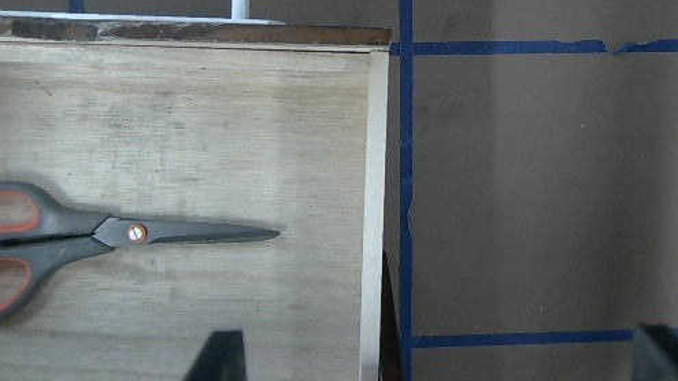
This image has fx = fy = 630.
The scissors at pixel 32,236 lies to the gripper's left.
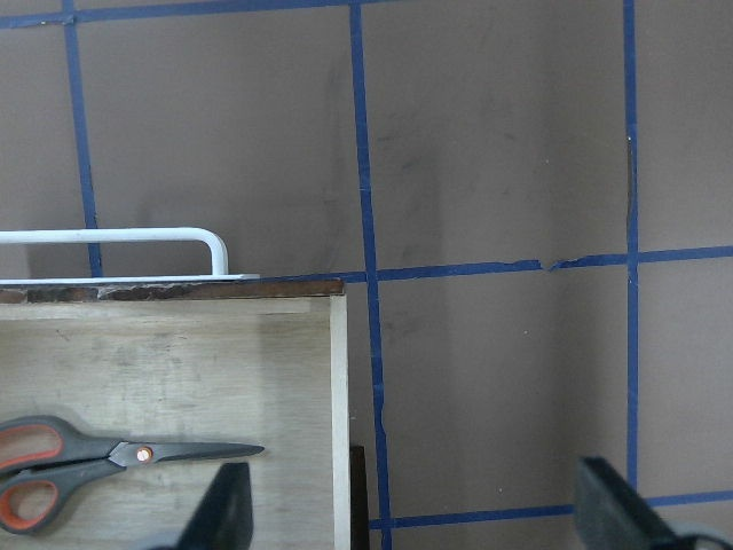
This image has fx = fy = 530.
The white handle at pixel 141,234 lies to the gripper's left.
